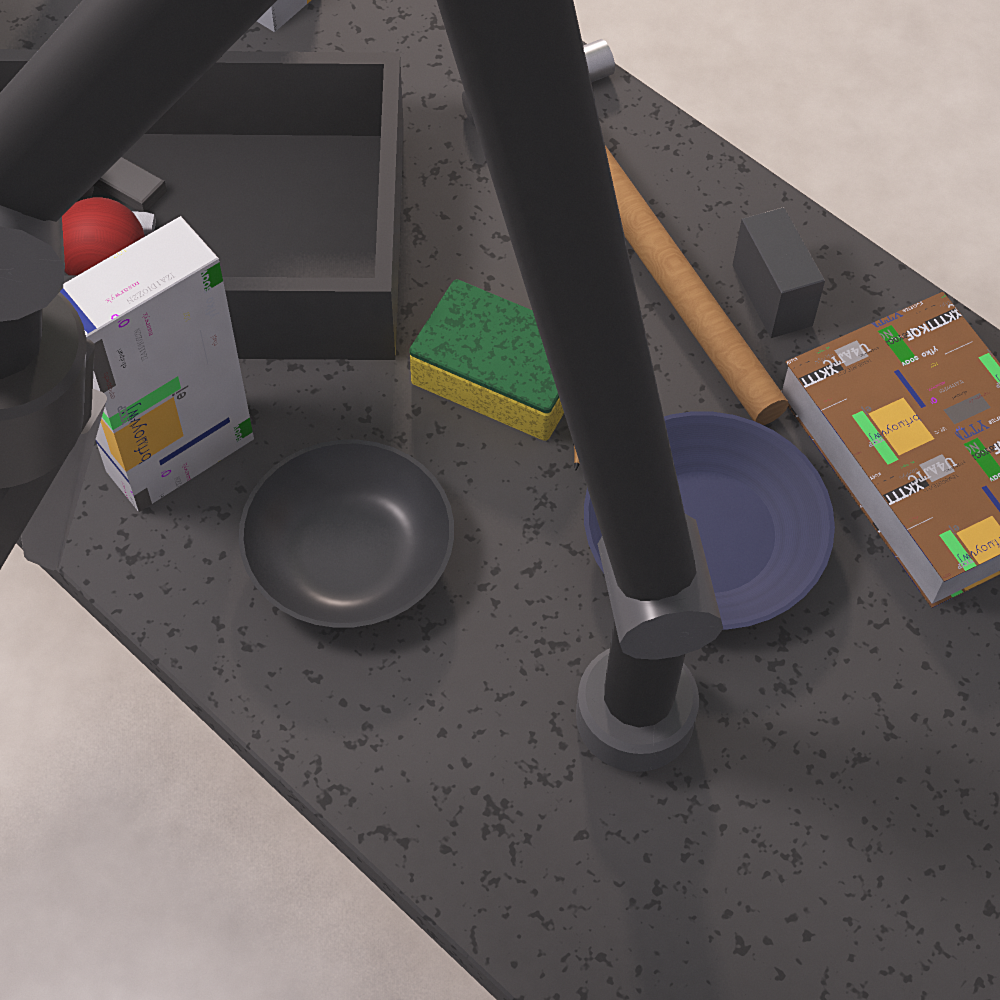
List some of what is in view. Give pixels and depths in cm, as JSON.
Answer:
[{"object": "block", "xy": [132, 185], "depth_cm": 125.8}, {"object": "box", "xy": [162, 362], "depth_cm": 104.9}]

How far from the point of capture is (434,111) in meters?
1.32

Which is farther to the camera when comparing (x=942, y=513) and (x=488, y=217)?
(x=488, y=217)

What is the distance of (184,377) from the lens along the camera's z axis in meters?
1.07

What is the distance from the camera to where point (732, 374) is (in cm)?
118.2

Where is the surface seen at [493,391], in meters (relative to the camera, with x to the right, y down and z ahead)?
(-0.004, -0.068, 1.159)

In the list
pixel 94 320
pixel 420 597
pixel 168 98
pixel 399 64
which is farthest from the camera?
pixel 399 64

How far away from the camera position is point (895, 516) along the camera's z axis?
3.671ft

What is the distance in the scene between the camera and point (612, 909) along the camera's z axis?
1.02m

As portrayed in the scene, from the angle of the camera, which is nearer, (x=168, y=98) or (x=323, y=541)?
(x=168, y=98)

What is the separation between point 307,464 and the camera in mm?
1144

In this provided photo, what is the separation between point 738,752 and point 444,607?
0.20 metres

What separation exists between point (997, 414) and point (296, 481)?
1.443 ft

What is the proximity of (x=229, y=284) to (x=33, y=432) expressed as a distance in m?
0.48

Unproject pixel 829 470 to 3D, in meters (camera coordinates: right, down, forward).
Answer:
(0.210, -0.019, 1.170)

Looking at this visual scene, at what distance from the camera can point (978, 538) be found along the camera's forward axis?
3.627 feet

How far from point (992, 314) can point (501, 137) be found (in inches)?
61.16

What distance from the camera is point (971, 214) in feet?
6.95
